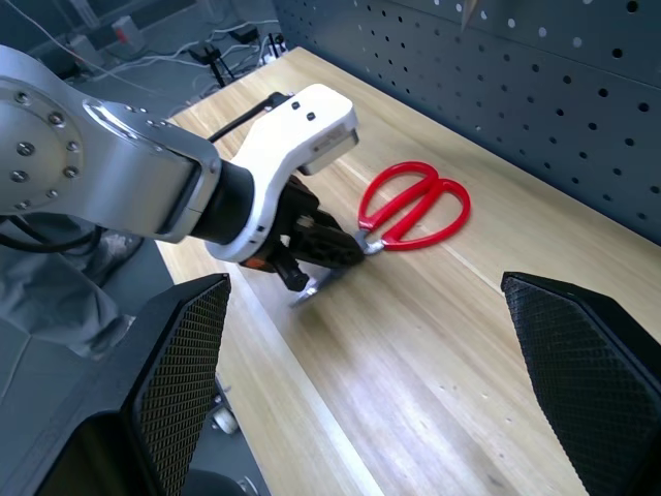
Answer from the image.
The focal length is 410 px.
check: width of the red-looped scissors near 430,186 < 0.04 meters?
nope
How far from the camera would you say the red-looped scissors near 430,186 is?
13.6 inches
